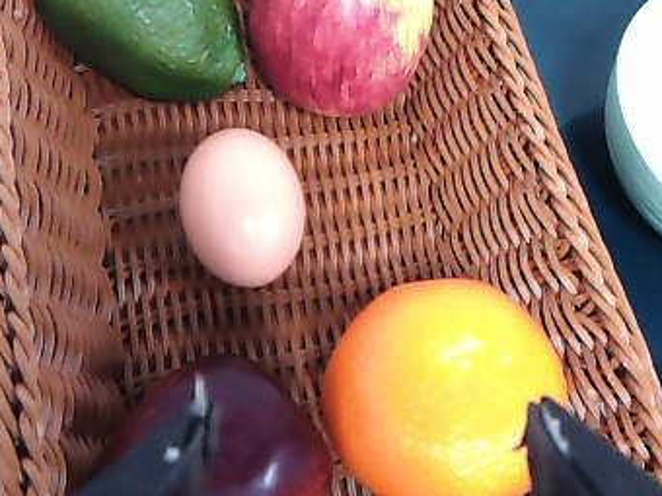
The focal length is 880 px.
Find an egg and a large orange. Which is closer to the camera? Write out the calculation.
Egg: at (242, 197), depth ≈ 30.1 cm
Large orange: at (437, 370), depth ≈ 26.4 cm
Depths: 26.4 < 30.1
Answer: large orange
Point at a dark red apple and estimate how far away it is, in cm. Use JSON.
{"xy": [271, 467], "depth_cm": 24.6}
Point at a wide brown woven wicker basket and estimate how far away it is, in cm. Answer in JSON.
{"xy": [448, 185], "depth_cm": 35.4}
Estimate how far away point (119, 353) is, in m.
0.307
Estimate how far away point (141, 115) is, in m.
0.353
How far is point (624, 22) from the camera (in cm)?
44.0
